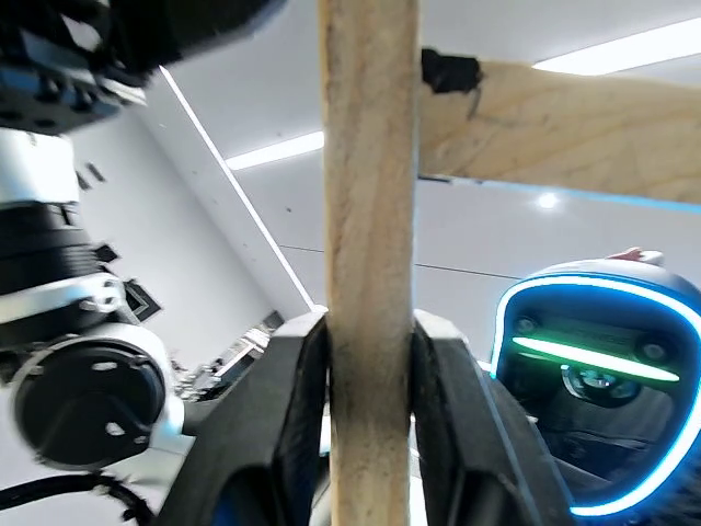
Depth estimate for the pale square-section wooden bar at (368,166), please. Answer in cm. 7.6 cm
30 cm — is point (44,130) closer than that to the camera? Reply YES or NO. YES
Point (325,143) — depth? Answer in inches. 3.0 in
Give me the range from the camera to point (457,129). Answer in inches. 3.1 in
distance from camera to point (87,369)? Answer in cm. 19.2 cm
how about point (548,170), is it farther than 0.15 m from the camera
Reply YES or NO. NO
